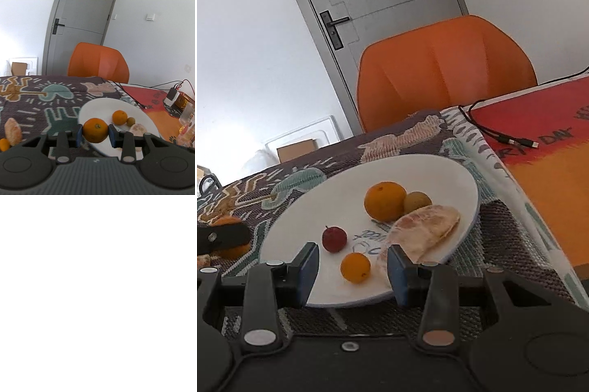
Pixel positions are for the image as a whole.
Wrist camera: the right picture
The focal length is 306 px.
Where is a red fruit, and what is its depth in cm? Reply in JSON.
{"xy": [333, 239], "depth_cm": 28.4}
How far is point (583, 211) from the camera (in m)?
0.21
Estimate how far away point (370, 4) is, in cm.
148.8
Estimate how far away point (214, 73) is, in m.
1.70
